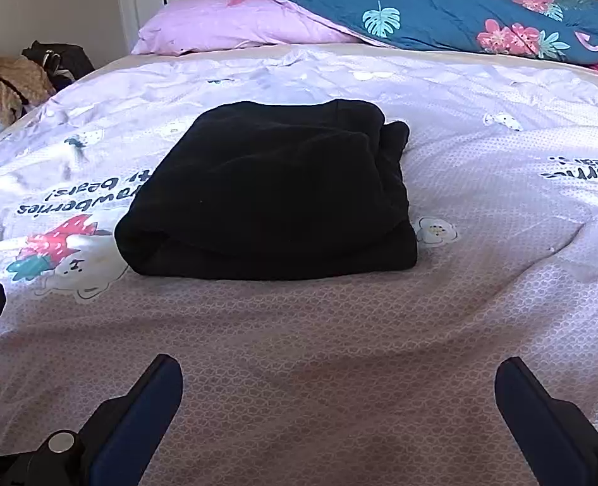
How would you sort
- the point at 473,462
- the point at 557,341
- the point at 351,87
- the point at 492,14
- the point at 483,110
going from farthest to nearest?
the point at 492,14
the point at 351,87
the point at 483,110
the point at 557,341
the point at 473,462

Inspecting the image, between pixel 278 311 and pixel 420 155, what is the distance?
0.24m

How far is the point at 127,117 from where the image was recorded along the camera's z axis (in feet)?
1.90

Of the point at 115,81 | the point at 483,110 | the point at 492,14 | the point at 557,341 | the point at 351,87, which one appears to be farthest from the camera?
the point at 492,14

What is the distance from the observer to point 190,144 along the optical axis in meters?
0.33

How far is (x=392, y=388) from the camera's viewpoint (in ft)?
0.53

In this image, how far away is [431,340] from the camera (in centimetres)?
17.5

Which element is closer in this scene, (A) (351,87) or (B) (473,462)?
(B) (473,462)

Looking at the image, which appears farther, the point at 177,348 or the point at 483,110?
the point at 483,110

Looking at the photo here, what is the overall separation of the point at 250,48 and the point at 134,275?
3.557ft

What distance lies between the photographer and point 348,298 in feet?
0.70

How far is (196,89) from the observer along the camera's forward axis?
637 mm

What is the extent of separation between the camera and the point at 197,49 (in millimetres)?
1197

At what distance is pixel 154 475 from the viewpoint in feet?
0.46

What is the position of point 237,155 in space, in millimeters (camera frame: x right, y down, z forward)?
(-47, -66, 287)

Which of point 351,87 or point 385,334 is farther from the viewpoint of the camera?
point 351,87

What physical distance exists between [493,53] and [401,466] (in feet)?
3.74

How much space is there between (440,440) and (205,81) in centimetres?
69.5

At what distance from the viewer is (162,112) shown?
57.5 centimetres

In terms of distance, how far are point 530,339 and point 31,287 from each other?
13.81 inches

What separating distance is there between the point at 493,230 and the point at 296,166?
147mm

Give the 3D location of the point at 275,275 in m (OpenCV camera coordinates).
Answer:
(-0.015, 0.020, 0.242)

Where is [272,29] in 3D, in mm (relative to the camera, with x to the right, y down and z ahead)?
(-101, -687, 1116)
